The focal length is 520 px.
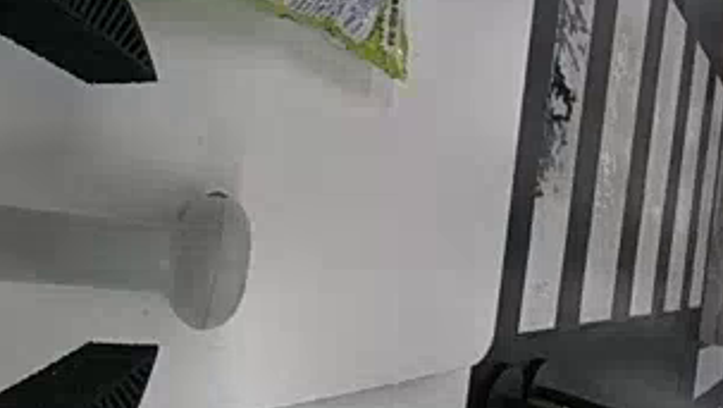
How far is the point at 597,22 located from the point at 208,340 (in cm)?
294.6

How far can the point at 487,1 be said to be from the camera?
51.5 cm

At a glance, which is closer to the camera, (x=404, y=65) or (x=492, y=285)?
(x=404, y=65)

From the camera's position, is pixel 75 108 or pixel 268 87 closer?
pixel 75 108

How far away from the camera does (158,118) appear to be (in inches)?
10.97

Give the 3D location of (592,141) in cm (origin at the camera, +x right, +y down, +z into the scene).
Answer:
(123.3, -33.1, 281.9)

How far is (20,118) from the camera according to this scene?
23.0 centimetres

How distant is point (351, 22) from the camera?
0.328 metres

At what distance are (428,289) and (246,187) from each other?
0.221 meters

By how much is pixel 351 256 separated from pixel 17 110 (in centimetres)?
24.1

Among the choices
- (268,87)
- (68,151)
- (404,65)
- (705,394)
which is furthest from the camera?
(705,394)

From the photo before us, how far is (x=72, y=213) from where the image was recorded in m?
0.249

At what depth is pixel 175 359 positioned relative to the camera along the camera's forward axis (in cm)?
29.5

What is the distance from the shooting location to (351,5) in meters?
0.319

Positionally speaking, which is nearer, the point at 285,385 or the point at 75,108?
the point at 75,108

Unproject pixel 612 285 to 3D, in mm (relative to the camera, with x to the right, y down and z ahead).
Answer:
(1546, 504, 3255)

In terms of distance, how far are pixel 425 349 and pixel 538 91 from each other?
2.047 m

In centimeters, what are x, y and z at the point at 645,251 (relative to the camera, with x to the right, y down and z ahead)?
(199.9, 33.9, 372.2)

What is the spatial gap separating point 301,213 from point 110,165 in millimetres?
134

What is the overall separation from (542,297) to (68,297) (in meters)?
2.510

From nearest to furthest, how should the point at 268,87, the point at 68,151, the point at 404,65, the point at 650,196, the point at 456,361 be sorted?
1. the point at 68,151
2. the point at 268,87
3. the point at 404,65
4. the point at 456,361
5. the point at 650,196

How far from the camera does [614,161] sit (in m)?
3.098

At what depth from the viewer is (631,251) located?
11.393 ft
